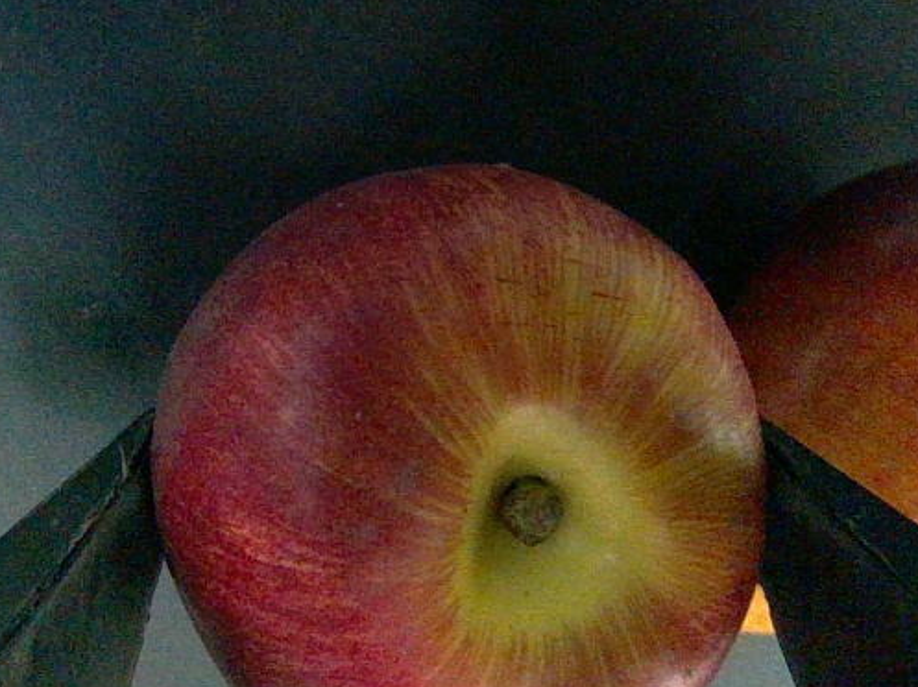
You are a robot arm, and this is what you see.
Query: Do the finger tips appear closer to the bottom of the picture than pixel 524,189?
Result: yes
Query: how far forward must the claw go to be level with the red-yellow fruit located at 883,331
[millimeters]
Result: 21
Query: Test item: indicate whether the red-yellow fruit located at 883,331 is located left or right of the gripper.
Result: right
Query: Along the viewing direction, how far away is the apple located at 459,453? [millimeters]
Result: 74
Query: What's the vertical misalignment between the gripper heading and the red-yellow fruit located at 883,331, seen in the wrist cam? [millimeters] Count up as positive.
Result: +3
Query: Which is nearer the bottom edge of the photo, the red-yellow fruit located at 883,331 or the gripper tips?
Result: the gripper tips
